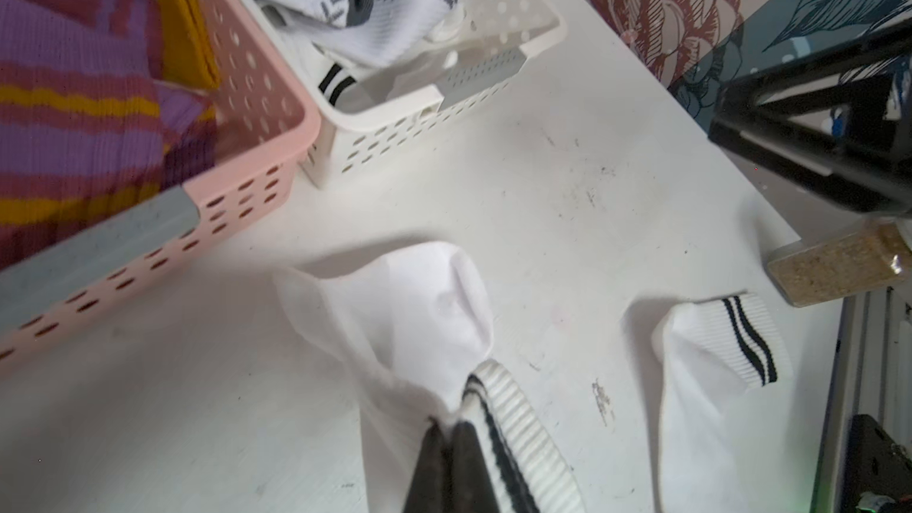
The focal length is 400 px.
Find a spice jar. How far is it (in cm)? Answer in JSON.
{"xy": [849, 267], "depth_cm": 35.3}
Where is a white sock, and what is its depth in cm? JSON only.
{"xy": [413, 323], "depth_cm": 24.3}
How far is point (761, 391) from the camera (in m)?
0.335
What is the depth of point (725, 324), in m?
0.341
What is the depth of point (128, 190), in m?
0.177
